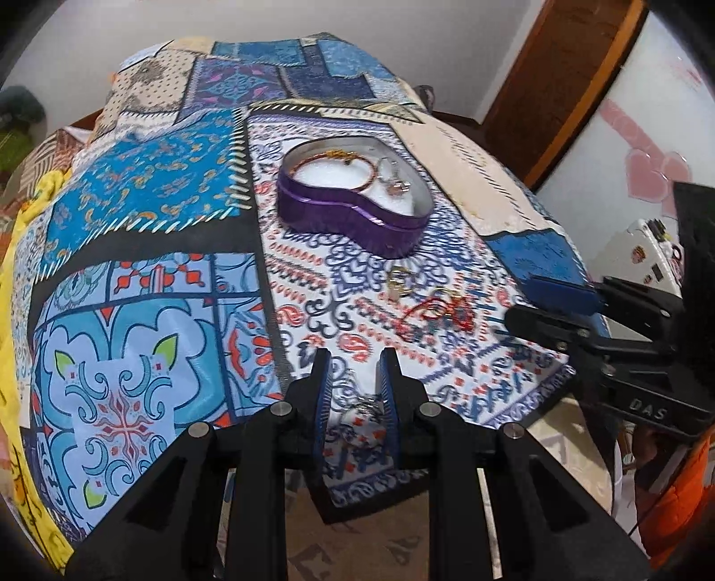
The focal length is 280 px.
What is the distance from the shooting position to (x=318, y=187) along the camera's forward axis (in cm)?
14.2

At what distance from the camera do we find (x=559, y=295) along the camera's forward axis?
0.478 ft

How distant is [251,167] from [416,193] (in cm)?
13.1

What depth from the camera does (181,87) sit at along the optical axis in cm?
33.8

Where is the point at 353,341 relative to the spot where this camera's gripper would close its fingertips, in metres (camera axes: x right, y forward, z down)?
(-0.002, 0.007, -0.008)

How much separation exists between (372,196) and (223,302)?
0.352 feet

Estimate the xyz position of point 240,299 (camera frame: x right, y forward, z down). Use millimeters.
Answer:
(-65, 141, 6)

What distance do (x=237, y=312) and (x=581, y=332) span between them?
17.4cm

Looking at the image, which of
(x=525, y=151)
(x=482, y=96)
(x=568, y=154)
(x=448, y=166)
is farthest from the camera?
(x=482, y=96)

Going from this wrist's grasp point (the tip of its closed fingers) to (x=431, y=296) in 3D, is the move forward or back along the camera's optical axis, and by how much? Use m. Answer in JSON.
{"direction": "forward", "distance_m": 0.030}

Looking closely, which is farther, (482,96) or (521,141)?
(482,96)

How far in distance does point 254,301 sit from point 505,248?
19.7 cm

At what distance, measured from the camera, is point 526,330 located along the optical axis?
12.6 centimetres

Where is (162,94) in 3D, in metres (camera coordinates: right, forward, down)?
(-0.365, 0.312, -0.361)

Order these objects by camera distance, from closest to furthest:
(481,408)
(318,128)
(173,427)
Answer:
(173,427) < (481,408) < (318,128)

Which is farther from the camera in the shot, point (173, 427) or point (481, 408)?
point (481, 408)

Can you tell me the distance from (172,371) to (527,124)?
209.2 centimetres

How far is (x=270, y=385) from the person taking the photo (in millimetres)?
123

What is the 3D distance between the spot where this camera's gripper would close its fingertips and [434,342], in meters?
0.04

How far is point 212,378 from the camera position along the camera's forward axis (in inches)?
4.43

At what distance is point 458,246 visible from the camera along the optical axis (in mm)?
189

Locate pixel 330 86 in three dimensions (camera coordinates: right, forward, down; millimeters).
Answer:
(-62, 494, -452)

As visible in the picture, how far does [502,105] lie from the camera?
4.911 ft

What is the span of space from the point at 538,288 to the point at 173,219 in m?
0.25

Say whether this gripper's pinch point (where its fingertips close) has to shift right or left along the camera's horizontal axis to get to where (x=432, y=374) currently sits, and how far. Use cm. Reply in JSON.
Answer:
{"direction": "right", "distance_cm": 3.9}

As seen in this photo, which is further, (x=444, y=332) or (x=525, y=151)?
(x=525, y=151)

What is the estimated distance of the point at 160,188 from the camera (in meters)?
0.17
